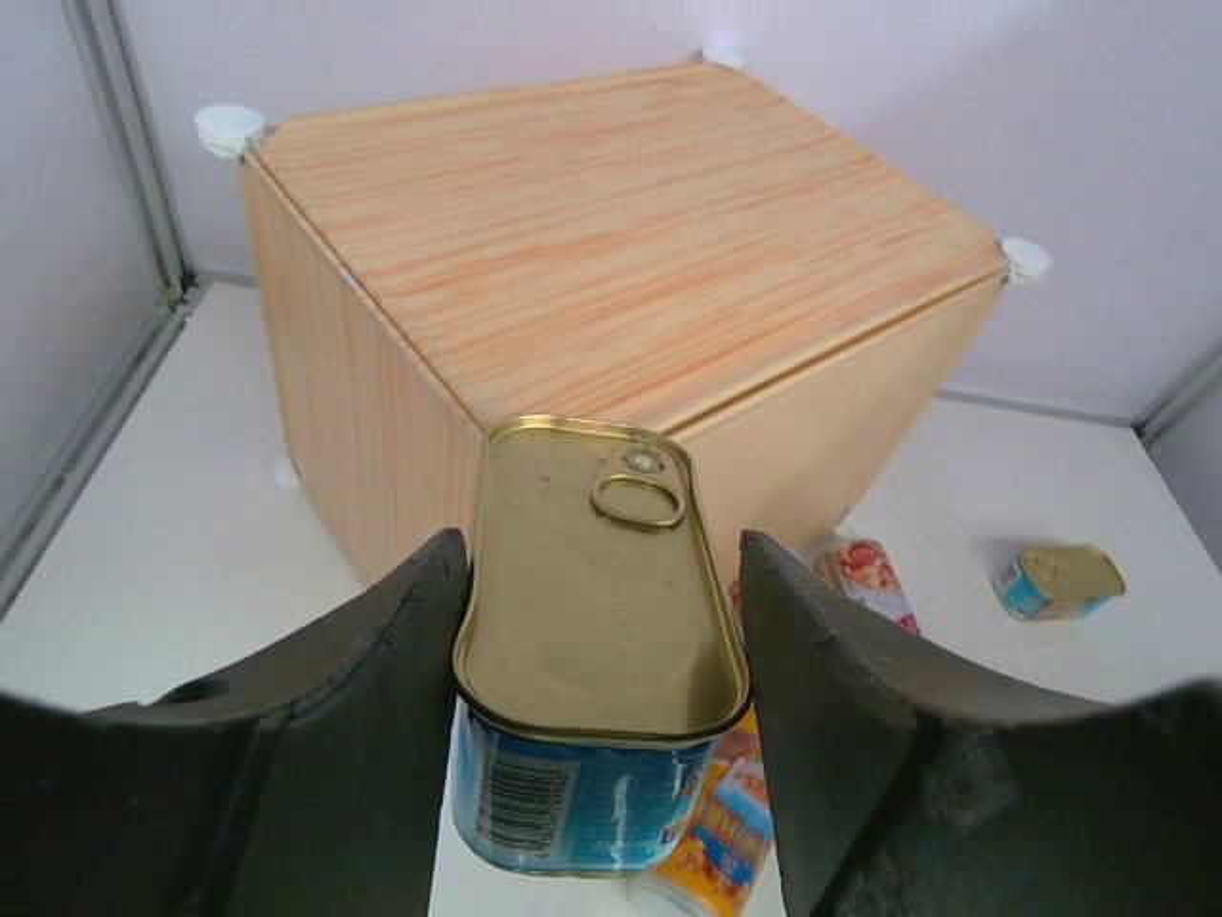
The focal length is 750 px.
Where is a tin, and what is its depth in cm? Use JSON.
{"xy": [600, 663], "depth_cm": 13.0}
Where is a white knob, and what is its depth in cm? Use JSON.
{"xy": [231, 128], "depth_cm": 40.7}
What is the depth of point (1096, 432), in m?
0.913
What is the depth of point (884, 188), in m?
0.522
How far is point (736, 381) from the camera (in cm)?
35.6
